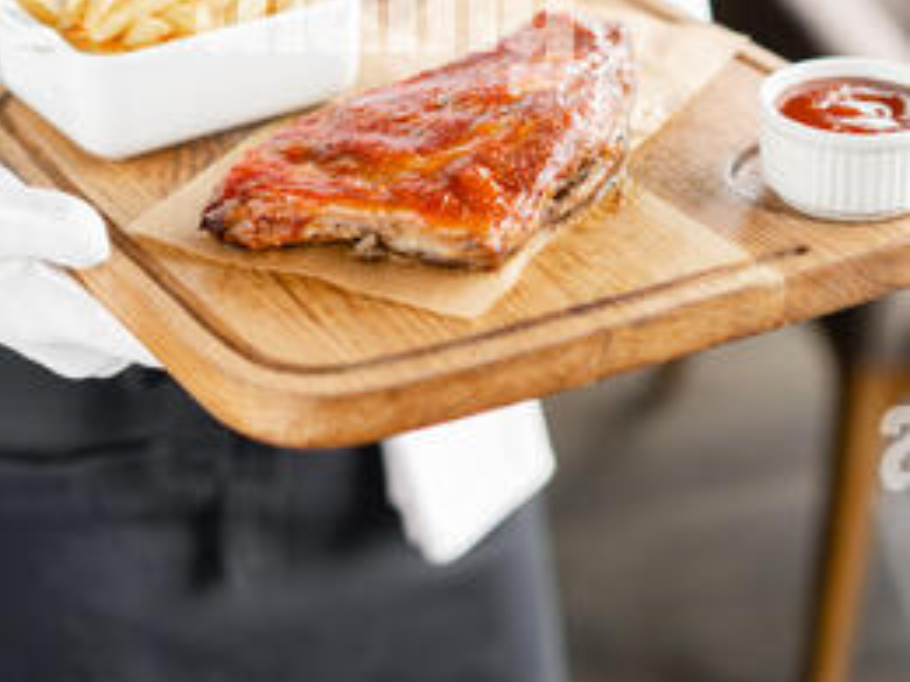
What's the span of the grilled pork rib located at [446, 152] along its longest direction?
Roughly 0.177 metres.
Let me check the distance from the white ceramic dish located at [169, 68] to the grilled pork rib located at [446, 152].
Roughly 0.127 metres.
